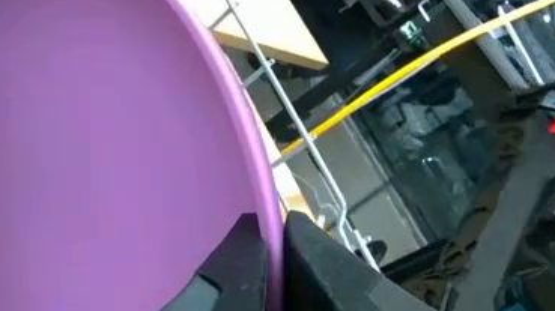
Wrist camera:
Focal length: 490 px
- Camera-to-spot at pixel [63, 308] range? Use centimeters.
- Approx. 14.7 cm.
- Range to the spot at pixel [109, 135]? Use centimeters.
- Approx. 13.8 cm.
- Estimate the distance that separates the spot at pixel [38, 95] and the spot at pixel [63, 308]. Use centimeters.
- Approx. 6.9 cm.
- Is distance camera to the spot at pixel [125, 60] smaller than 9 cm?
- No.
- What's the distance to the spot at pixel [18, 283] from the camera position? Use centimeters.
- Approx. 15.6 cm.
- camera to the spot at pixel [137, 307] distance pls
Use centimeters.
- Approx. 13.4 cm.
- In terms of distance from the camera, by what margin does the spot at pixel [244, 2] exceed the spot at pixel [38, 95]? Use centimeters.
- Approx. 71.4 cm.
